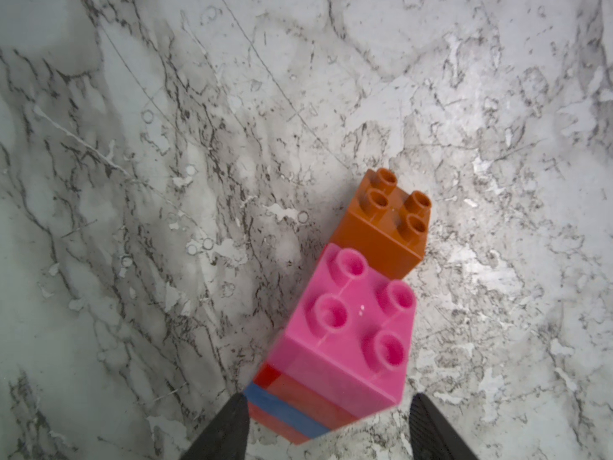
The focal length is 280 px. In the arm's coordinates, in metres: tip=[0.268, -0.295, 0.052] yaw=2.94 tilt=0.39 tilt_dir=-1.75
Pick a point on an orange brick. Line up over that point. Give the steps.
Orange brick: at (392, 226)
Going straight down, the gripper lands at: (325, 353)
Gap right in the image ≈ 0.024 m
Gap up in the image ≈ 0.056 m
Image right, in the arm's axes = (cos(yaw), sin(yaw)) = (cos(2.94), sin(2.94)) = (-0.980, 0.200)
Image up, in the arm's axes = (-sin(yaw), cos(yaw)) = (-0.200, -0.980)
Move = gap right · image right + gap up · image up = 0.024 · (-0.980, 0.200) + 0.056 · (-0.200, -0.980) = (-0.035, -0.050) m
Target = tip + move = (0.268, -0.295) + (-0.035, -0.050) = (0.233, -0.345) m
Length of the move = √((-0.035)² + (-0.050)²) = 0.061 m
Lined up before moving (within 0.02 m)? 0.061 ≥ 0.02, so no
